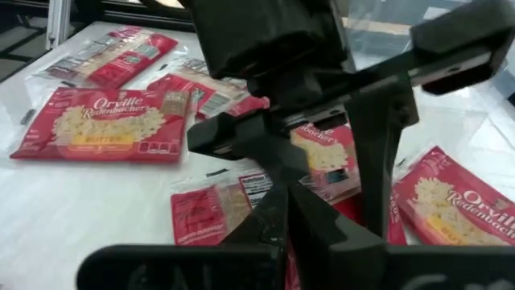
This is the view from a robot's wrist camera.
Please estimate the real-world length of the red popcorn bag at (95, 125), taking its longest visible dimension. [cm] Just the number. 15.5
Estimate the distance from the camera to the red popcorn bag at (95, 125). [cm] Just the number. 26.9
